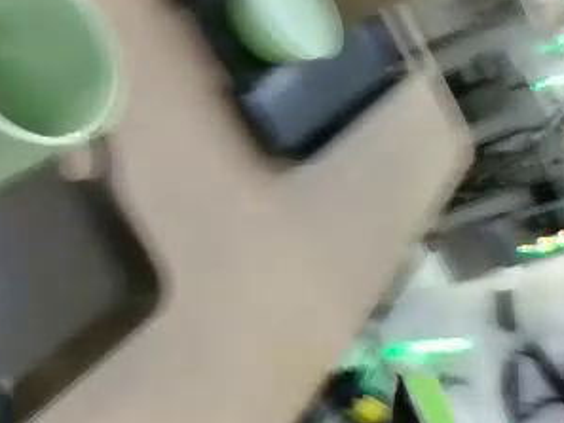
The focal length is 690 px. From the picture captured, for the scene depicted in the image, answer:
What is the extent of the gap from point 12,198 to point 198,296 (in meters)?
0.168

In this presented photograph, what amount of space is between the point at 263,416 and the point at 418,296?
0.520 meters

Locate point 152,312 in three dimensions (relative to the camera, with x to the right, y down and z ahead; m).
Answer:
(-0.087, 0.068, 0.455)

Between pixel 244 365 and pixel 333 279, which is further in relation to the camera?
pixel 333 279

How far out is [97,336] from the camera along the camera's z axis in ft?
1.400

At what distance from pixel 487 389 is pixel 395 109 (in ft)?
1.475

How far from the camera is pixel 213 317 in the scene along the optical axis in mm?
532

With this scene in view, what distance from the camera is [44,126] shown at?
0.326 metres

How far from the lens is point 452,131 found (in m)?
1.014

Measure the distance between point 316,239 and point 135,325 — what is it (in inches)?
10.33

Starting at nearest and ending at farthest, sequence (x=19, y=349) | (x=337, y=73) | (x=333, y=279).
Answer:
(x=19, y=349), (x=333, y=279), (x=337, y=73)

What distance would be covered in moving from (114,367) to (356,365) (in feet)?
1.628

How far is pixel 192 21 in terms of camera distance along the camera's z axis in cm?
62.8

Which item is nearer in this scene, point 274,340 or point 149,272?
point 149,272

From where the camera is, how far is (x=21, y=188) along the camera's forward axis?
0.428 m

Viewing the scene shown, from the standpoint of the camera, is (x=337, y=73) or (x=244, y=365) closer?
(x=244, y=365)

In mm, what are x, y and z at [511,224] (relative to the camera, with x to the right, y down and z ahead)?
(1135, 68, 3281)

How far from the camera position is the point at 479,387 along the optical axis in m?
0.989

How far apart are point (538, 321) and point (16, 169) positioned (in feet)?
2.491

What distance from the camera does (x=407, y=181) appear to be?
2.792 ft

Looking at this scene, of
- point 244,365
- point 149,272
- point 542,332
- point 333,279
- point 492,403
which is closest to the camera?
point 149,272

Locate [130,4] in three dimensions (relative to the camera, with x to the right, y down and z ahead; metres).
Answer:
(-0.132, -0.180, 0.572)

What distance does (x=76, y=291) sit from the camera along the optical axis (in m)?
0.437
